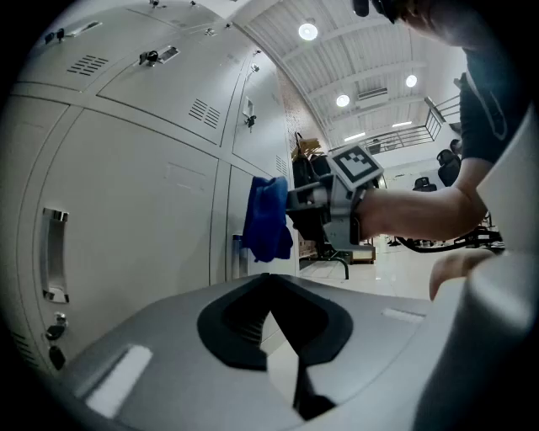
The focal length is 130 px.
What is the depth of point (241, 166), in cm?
28.1
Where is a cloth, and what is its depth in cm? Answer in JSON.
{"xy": [266, 218], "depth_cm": 18.7}
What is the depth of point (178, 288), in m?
0.143
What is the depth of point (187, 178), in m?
0.180
